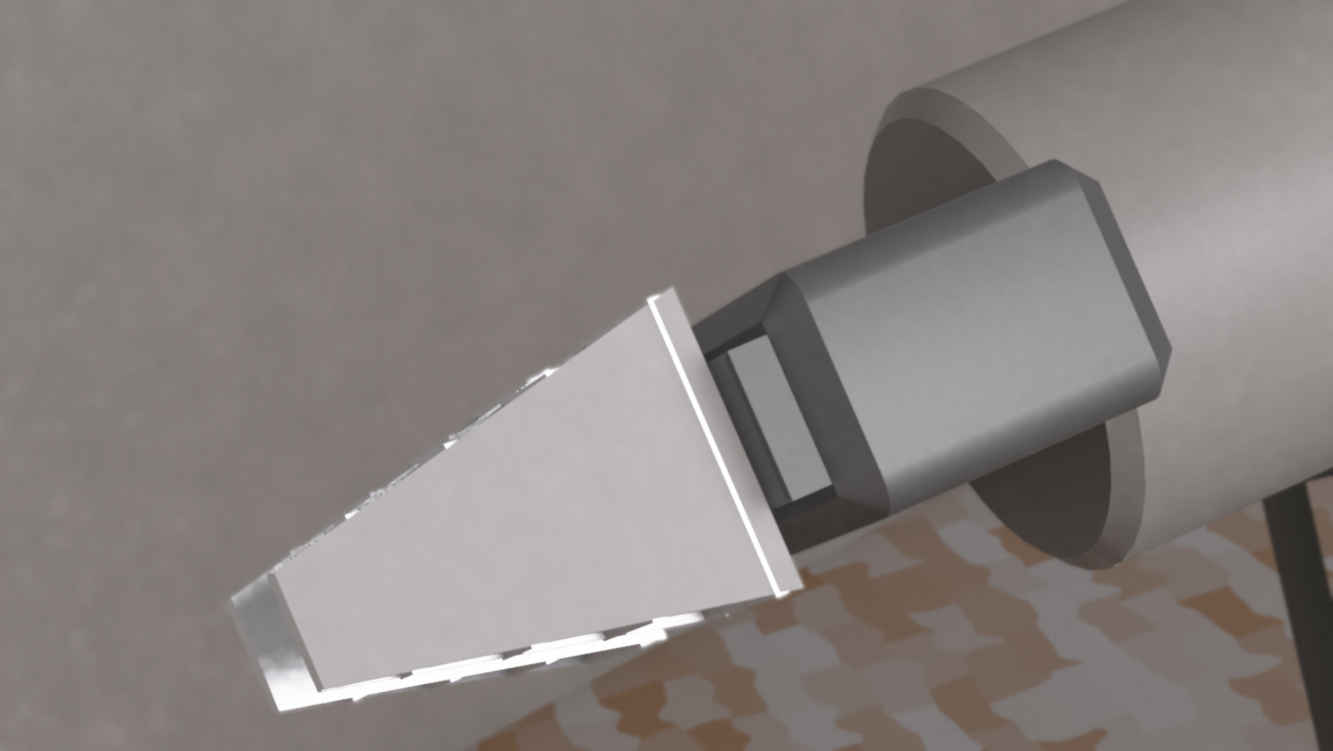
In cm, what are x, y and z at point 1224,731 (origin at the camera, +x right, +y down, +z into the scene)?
(47.4, 30.2, 353.9)

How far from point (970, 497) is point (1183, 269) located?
3878 millimetres

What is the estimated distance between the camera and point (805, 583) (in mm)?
4231

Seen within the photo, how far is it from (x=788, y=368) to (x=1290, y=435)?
8.2cm

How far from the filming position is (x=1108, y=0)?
4.559 meters

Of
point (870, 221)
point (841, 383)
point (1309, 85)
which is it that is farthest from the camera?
point (870, 221)

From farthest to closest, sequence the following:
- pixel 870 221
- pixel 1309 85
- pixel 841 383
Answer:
pixel 870 221, pixel 1309 85, pixel 841 383

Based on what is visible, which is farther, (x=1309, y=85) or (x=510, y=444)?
(x=1309, y=85)

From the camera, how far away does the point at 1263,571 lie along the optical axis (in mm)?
3909

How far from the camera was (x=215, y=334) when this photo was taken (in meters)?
3.807

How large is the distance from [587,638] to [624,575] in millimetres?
22

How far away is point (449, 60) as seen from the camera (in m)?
3.973

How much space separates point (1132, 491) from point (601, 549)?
0.242 feet

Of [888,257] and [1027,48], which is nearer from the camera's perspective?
[888,257]

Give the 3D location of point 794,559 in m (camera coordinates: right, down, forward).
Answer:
(0.132, 0.189, 4.278)

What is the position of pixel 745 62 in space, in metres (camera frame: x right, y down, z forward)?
(0.080, -0.317, 4.217)

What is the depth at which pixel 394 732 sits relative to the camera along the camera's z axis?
12.961 ft

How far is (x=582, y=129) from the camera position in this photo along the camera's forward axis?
4.081 m

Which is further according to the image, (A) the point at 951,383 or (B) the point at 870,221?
(B) the point at 870,221

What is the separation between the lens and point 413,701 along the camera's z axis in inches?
156.08

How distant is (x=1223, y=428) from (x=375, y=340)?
11.260 feet

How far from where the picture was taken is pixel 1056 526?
20.90 inches

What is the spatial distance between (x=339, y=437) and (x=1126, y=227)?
3418 millimetres
